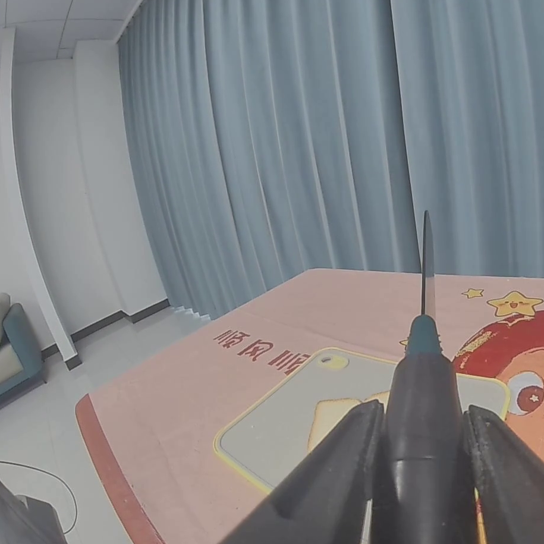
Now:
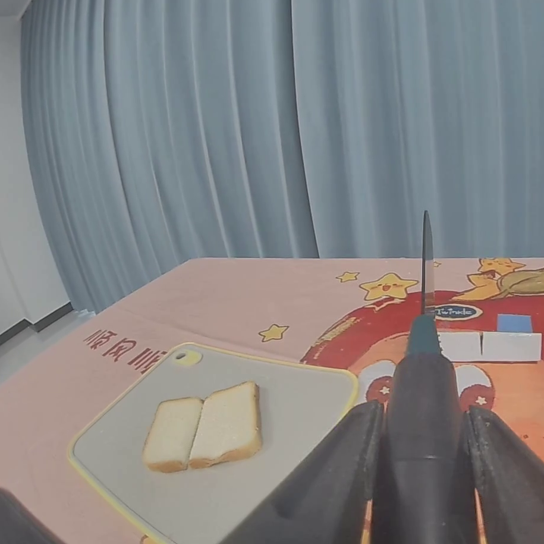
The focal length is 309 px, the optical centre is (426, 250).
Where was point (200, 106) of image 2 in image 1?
[308, 127]
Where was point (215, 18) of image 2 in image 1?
[319, 45]
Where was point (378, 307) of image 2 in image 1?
[510, 323]
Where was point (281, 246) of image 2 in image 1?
[384, 259]
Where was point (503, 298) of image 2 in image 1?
out of view
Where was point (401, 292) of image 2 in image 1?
[529, 310]
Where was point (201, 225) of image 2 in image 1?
[306, 236]
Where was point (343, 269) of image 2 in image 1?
[467, 285]
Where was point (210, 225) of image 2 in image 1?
[315, 236]
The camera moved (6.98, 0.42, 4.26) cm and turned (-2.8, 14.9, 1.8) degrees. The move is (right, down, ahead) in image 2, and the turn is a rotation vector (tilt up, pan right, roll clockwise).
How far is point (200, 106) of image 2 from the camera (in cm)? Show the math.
In image 1: (308, 127)
Lens distortion: too large to triangulate
Depth ≈ 95.5 cm
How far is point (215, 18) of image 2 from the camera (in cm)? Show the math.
In image 1: (319, 45)
Lens distortion: too large to triangulate
Depth ≈ 83.1 cm
